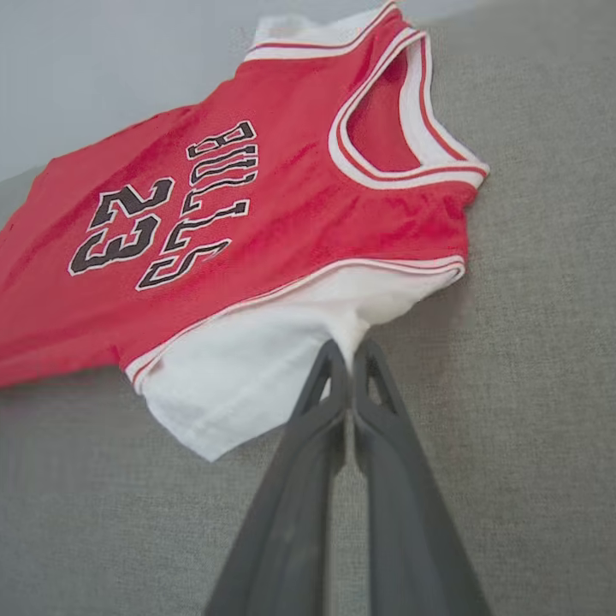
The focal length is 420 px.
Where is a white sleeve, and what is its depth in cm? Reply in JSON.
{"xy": [229, 377], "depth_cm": 15.3}
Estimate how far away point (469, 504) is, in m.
0.160
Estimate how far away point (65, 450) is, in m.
0.240
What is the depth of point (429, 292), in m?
0.188
